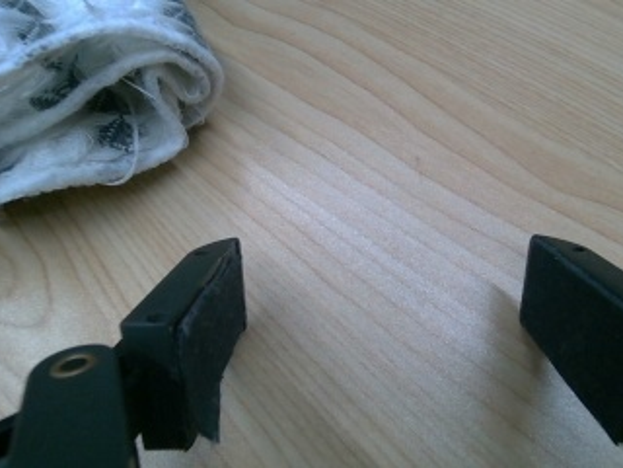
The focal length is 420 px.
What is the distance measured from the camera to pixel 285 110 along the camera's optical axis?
0.473 feet

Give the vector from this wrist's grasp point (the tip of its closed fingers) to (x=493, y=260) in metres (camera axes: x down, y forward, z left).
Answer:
(0.001, 0.000, -0.031)

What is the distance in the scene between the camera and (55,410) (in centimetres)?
5.4

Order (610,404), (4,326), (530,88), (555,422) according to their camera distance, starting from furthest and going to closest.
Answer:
(530,88) > (4,326) > (555,422) > (610,404)

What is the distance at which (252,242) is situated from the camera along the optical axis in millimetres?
122

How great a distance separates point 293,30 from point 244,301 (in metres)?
0.112

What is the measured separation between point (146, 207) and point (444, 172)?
9.0 centimetres

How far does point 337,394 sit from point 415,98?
0.099 metres

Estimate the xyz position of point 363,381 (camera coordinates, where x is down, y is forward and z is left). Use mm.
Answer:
(35, 100, -12)

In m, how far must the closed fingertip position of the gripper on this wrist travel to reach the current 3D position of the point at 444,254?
0.018

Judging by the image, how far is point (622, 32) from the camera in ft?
0.500

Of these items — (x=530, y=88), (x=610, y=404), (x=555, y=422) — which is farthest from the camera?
(x=530, y=88)

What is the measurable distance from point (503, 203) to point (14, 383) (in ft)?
0.441

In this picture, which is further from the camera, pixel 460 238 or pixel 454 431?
pixel 460 238

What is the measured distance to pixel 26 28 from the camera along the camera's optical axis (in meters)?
0.115

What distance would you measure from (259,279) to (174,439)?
0.054 m

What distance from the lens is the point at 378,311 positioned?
0.108m

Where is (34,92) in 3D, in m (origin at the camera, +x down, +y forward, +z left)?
(-0.037, 0.118, 0.073)

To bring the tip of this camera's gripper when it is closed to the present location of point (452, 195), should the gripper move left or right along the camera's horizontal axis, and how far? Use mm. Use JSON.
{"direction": "right", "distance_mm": 23}

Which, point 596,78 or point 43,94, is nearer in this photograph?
point 43,94

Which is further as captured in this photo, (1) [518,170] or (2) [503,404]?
(1) [518,170]

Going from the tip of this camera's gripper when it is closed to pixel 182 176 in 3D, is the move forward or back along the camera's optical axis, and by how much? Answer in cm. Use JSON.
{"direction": "forward", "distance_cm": 2.4}

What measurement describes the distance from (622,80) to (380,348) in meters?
0.130

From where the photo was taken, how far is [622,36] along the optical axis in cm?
15.1

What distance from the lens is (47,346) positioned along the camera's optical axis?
0.110m

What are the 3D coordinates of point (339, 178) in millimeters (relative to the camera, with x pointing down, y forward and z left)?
(-17, 129, -9)

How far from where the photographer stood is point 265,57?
159 mm
